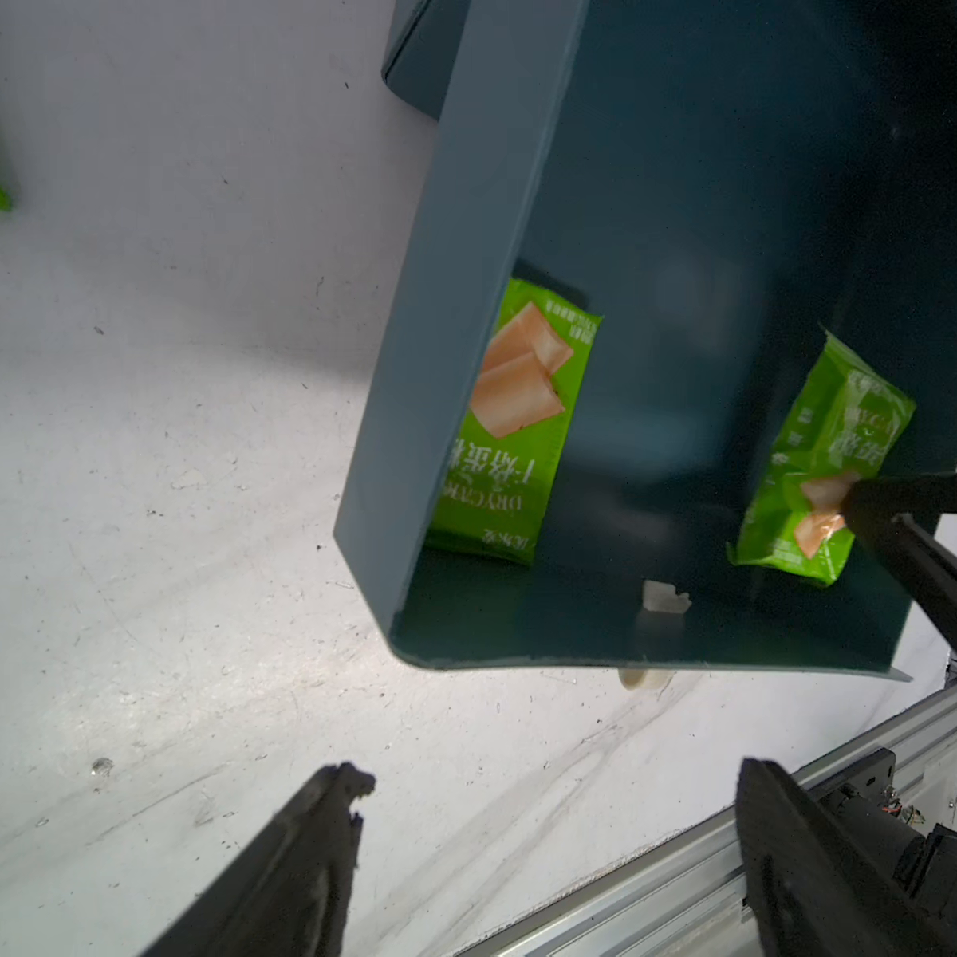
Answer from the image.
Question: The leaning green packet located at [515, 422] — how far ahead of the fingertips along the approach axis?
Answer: It's 0.073 m.

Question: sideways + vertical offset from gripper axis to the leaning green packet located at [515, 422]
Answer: You'd move 0.003 m to the left and 0.036 m up.

